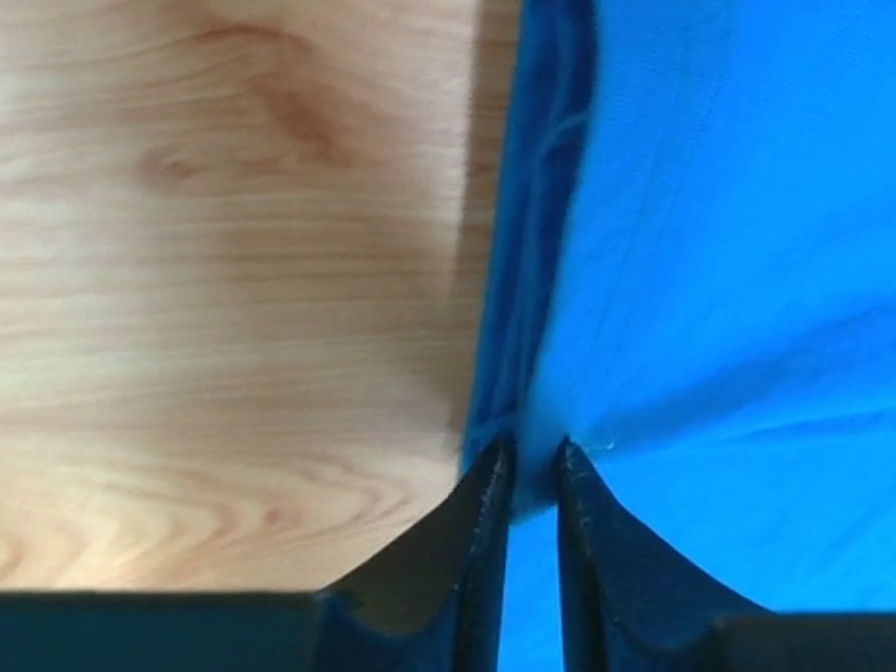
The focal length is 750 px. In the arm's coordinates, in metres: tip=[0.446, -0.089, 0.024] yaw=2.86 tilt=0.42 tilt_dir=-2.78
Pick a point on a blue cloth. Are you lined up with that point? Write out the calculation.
Blue cloth: at (816, 265)
Going straight down, the gripper lands at: (531, 460)
Error right in the picture ≈ 0.064 m
Error up in the picture ≈ 0.029 m
Picture right, in the arm's axes = (cos(yaw), sin(yaw)) = (cos(2.86), sin(2.86)) = (-0.961, 0.278)
Picture up, in the arm's axes = (-sin(yaw), cos(yaw)) = (-0.278, -0.961)
Move = error right × picture right + error up × picture up = 0.064 × (-0.961, 0.278) + 0.029 × (-0.278, -0.961) = (-0.070, -0.010) m
New position = tip + move = (0.446, -0.089) + (-0.070, -0.010) = (0.376, -0.099) m
Length of the move = √((-0.070)² + (-0.010)²) = 0.071 m
Lined up (within 0.02 m)? 0.071 ≥ 0.02, so no
